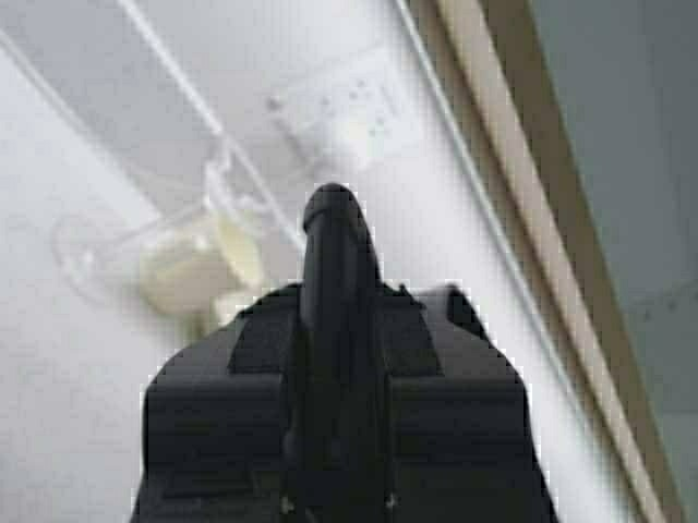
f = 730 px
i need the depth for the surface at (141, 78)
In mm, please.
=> 602
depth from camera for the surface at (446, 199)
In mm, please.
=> 759
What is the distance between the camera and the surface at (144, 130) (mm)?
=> 633
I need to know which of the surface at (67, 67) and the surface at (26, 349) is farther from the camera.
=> surface at (67, 67)
